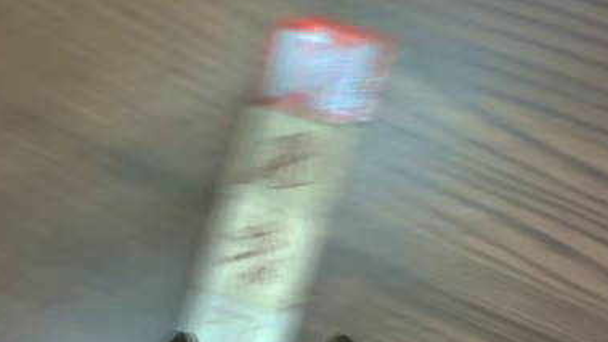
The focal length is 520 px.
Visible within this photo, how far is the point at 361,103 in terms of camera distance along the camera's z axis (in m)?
0.20

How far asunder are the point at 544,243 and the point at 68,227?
7.03 inches

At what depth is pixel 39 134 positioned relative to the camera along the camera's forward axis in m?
0.19

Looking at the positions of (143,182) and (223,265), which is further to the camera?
(143,182)

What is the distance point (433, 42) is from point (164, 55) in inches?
3.93

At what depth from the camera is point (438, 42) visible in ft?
0.65

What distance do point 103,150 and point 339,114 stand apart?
90mm

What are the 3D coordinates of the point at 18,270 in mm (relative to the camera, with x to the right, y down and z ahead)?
(-109, 38, 189)

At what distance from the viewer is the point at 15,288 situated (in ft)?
0.62

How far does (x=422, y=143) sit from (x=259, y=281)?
0.08 m

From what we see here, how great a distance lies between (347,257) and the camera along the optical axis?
7.74 inches

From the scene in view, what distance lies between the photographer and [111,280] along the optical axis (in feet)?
0.63

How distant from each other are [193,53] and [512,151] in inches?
4.87

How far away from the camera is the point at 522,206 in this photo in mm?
200

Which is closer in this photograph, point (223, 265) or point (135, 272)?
point (223, 265)

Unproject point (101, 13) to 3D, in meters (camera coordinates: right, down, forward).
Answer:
(-0.076, -0.059, 0.188)

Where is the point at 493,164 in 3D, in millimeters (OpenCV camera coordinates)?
(69, -2, 199)

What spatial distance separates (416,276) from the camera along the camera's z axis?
19.8 centimetres

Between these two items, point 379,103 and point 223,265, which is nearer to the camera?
point 223,265

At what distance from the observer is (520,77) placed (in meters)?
0.20

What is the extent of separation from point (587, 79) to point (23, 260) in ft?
0.73
